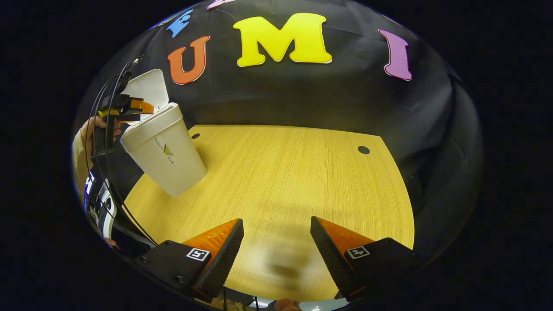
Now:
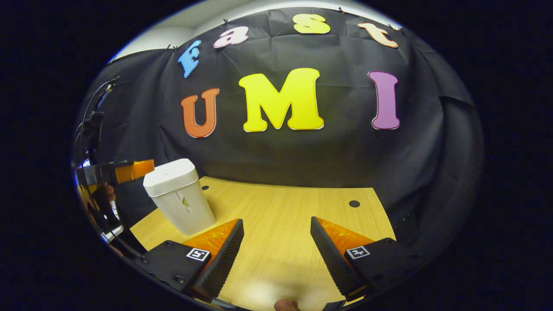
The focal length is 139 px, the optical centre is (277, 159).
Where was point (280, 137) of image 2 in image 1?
[280, 71]
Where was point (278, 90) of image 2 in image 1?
[279, 28]
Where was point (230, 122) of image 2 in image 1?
[222, 61]
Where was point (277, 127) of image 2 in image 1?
[277, 59]
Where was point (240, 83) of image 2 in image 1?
[235, 25]
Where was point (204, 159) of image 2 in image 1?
[192, 104]
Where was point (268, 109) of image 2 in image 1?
[267, 44]
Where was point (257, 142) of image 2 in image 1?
[252, 78]
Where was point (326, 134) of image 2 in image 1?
[334, 69]
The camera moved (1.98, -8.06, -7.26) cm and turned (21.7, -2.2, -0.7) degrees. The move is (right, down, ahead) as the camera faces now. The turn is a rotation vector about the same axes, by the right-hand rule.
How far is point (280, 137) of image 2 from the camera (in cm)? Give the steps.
Match in image 1: (280, 71)
Lens distortion: too large to triangulate
Estimated depth ≈ 57.8 cm
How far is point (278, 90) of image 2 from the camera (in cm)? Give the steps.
Match in image 1: (279, 28)
Lens distortion: too large to triangulate
Estimated depth ≈ 50.5 cm
